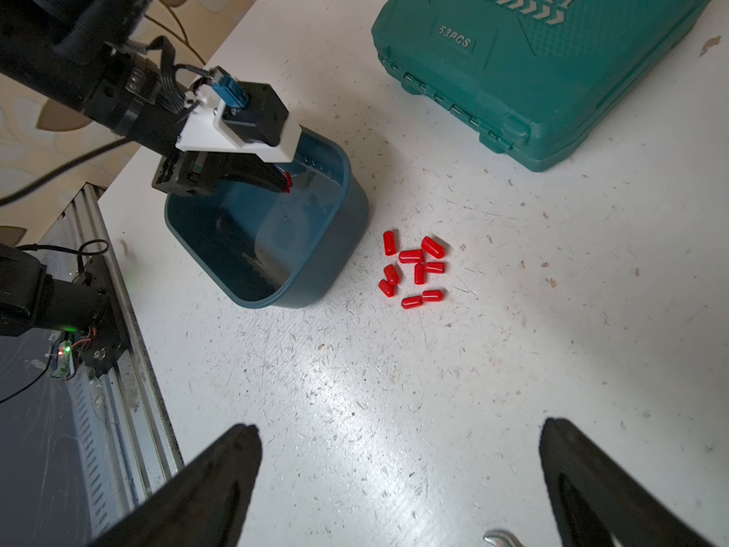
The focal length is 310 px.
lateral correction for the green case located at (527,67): right
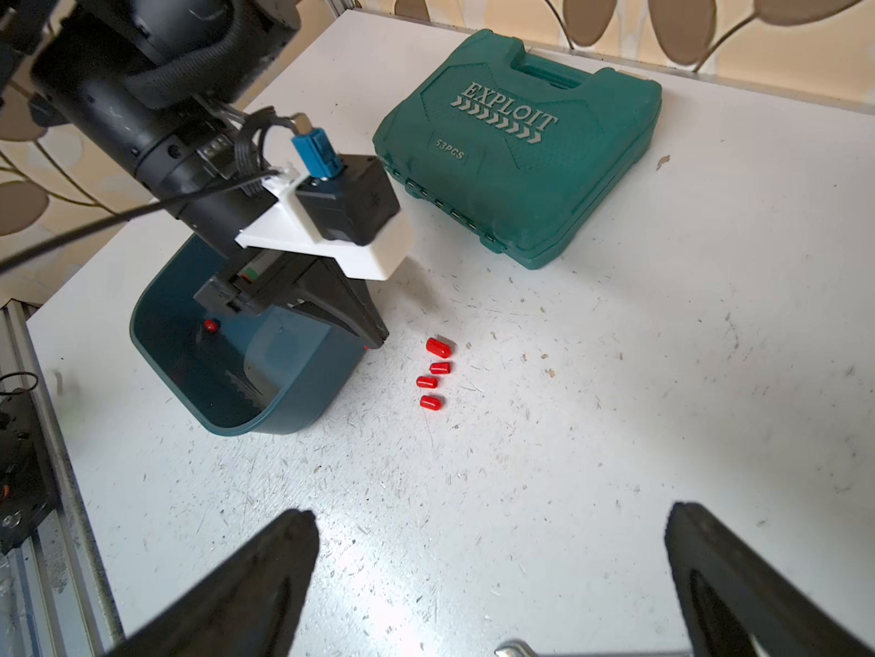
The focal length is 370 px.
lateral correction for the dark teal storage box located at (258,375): left
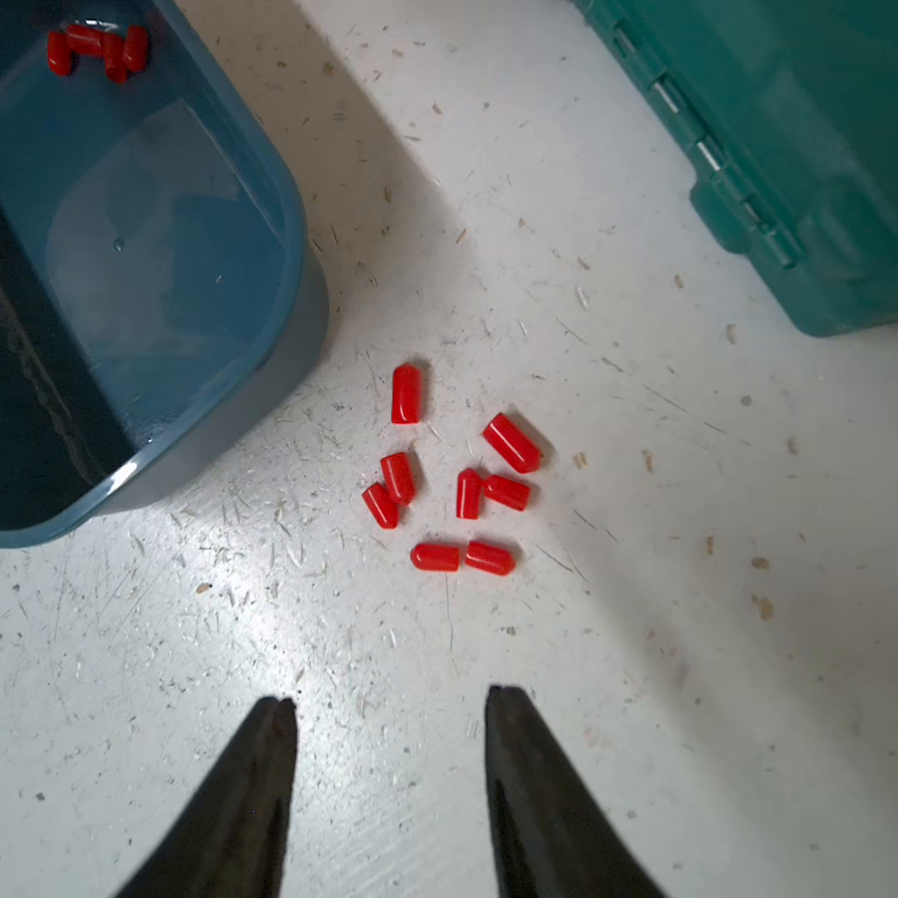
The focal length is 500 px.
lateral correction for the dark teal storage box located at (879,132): right
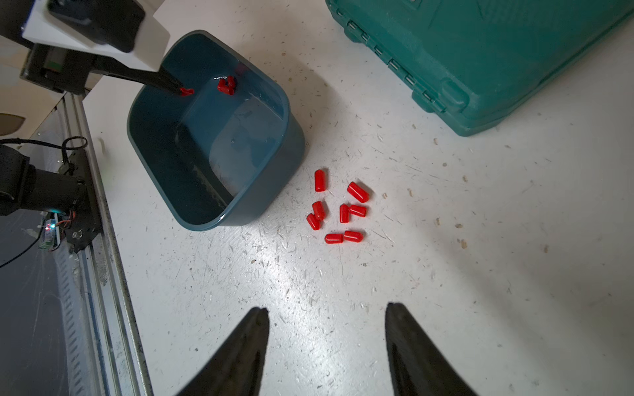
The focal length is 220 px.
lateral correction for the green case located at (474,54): right
